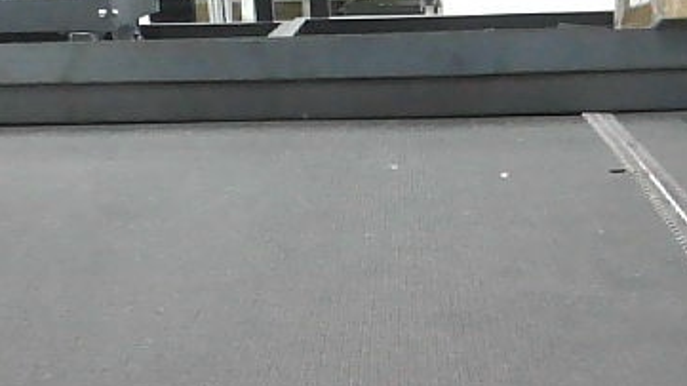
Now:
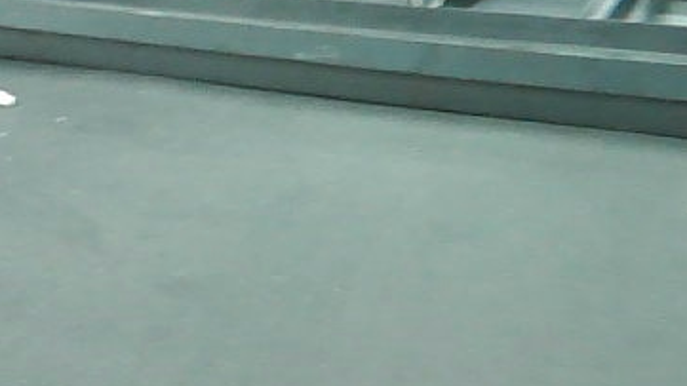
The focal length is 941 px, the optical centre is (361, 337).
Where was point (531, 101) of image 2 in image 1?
[203, 99]
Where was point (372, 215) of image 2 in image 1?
[24, 211]
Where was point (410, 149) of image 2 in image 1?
[69, 155]
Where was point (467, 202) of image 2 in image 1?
[141, 188]
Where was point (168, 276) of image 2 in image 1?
out of view
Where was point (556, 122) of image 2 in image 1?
[234, 119]
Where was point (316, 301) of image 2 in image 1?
out of view
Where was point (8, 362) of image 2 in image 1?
out of view
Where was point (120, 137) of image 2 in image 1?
out of view
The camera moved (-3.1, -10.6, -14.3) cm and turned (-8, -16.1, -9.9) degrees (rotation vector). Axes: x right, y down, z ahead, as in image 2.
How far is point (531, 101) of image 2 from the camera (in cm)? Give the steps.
Match in image 1: (203, 99)
Lens distortion: small
Corrected for the turn = (203, 99) rotated by (8, 16.1, 9.9) degrees = (525, -48)
Shift in y = -48 − 101 = -149 px
Pixels from centre = -48 − 337 = -385 px
Depth = (focal length × move down − pixels from centre × move ahead) ÷ shift = (941 × (-10.6) − (-385) × (-14.3)) ÷ (-149) = (-9974.6 − 5505.5) ÷ (-149) = -15480.1 ÷ (-149) = 103.9 cm
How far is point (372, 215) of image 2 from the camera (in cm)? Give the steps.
Match in image 1: (24, 211)
Lens distortion: small
Corrected for the turn = (24, 211) rotated by (8, 16.1, 9.9) degrees = (332, 51)
Shift in y = 51 − 215 = -164 px
Pixels from centre = 51 − 337 = -286 px
Depth = (focal length × move down − pixels from centre × move ahead) ÷ shift = (941 × (-10.6) − (-286) × (-14.3)) ÷ (-164) = (-9974.6 − 4089.8) ÷ (-164) = -14064.4 ÷ (-164) = 85.8 cm
